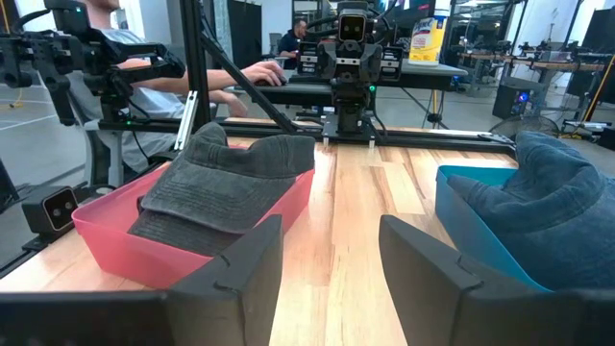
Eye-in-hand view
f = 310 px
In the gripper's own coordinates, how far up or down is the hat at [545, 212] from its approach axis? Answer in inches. 3.4 in down
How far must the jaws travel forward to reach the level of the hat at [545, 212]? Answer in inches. 6.9 in
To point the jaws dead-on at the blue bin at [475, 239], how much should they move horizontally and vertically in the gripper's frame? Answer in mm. 170 mm to the right / 125 mm down
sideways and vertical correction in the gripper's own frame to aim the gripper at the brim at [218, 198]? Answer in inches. 4.0 in to the left / 3.1 in down
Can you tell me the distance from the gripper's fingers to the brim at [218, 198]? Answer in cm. 23.4 cm
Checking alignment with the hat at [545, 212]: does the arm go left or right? right
